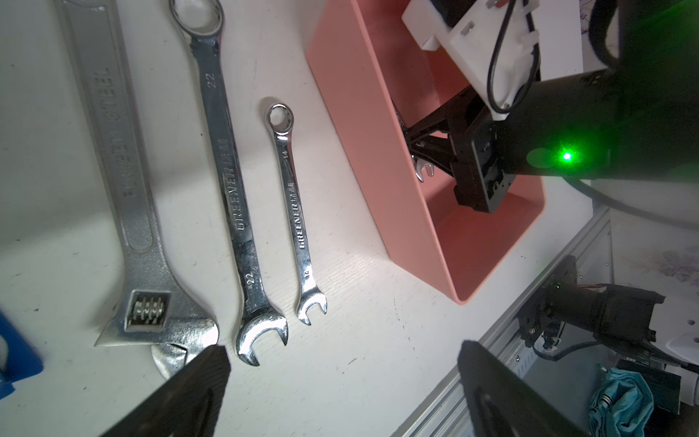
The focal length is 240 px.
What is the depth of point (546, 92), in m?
0.145
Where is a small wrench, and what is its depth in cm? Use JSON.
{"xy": [311, 295], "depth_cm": 21.8}
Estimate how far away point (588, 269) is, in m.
0.538
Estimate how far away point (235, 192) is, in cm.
18.2
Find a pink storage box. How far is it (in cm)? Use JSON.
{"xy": [426, 241], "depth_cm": 18.7}
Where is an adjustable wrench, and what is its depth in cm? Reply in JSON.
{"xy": [158, 317], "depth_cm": 16.1}
